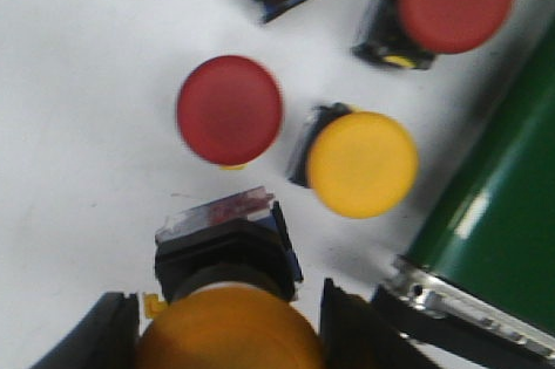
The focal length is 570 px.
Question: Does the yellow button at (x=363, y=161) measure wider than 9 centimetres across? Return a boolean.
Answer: false

